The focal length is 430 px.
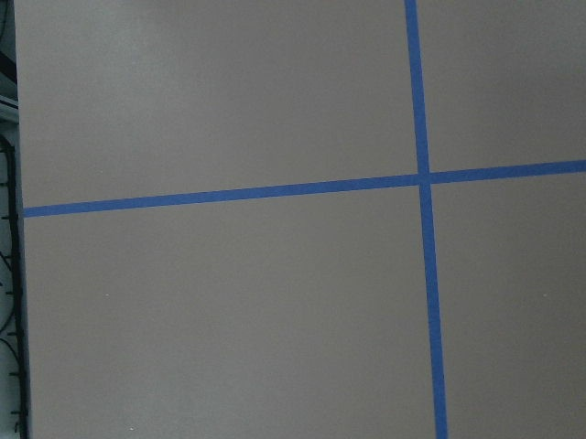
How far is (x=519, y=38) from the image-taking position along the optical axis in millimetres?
363

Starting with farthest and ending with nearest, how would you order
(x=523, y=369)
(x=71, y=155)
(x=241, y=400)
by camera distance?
1. (x=71, y=155)
2. (x=241, y=400)
3. (x=523, y=369)

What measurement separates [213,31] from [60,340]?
338mm

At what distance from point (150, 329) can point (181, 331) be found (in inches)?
1.24

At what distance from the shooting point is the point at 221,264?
399mm

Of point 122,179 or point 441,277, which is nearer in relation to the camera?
point 441,277

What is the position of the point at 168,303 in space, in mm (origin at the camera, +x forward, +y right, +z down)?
(407, -120, 78)

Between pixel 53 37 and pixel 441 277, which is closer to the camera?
pixel 441 277

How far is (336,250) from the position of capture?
1.259ft

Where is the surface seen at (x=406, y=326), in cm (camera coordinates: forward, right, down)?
(37.3, 9.9, 9.1)

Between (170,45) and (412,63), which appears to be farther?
(170,45)

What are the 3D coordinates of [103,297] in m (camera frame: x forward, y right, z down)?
(0.417, -0.186, 0.074)

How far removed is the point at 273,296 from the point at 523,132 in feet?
0.854

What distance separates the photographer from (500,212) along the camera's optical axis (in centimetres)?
36.3

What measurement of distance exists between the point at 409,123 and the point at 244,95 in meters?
0.153

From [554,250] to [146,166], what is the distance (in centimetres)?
37.3

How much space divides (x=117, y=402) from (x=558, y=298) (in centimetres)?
41.1

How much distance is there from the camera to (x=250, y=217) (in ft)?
1.299

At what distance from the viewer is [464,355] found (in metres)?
0.365

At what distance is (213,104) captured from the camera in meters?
0.403

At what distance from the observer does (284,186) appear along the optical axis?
392 millimetres

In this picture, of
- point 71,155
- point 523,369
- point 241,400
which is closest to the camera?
point 523,369

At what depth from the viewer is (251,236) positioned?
0.396 metres
